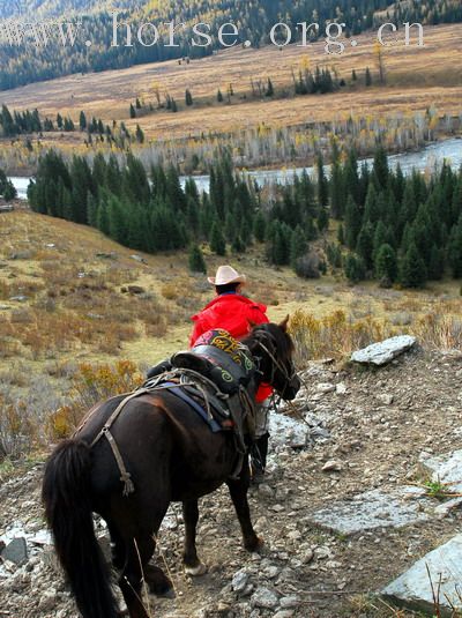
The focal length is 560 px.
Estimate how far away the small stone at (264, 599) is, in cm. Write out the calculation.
Endpoints: (250, 598), (278, 598)
Actual size ≈ 20.7 cm
Size in pixels = 278 - 250 = 28 px
Distance = focal length · actual size / size in pixels = 560 · 20.7 / 28 = 414.0 cm
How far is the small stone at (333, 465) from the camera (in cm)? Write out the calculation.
Endpoints: (321, 467), (342, 466)
Actual size ≈ 21.8 cm
Size in pixels = √((342 - 321)² + (467 - 466)²) = 21 px
Distance = focal length · actual size / size in pixels = 560 · 21.8 / 21 = 581.3 cm
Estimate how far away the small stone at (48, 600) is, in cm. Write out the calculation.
Endpoints: (49, 587), (49, 610)
Actual size ≈ 17.7 cm
Size in pixels = 610 - 587 = 23 px
Distance = focal length · actual size / size in pixels = 560 · 17.7 / 23 = 431.0 cm
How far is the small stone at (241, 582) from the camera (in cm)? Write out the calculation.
Endpoints: (240, 569), (240, 593)
Actual size ≈ 18.4 cm
Size in pixels = 593 - 569 = 24 px
Distance = focal length · actual size / size in pixels = 560 · 18.4 / 24 = 429.3 cm
